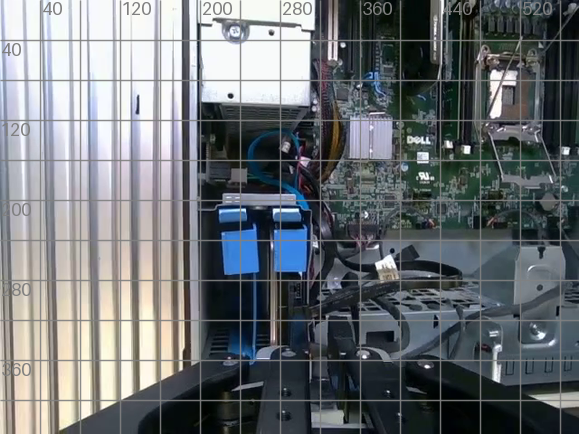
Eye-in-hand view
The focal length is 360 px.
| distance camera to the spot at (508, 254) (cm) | 31 |
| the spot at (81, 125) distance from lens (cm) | 34 |
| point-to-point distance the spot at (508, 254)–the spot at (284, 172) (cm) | 21 |
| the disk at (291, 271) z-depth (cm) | 22 |
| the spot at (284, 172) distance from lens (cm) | 28 |
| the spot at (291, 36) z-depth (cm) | 20 |
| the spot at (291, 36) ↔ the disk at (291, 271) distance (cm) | 14 |
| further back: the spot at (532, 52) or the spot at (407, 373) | spot at (532, 52) |
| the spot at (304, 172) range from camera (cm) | 27 |
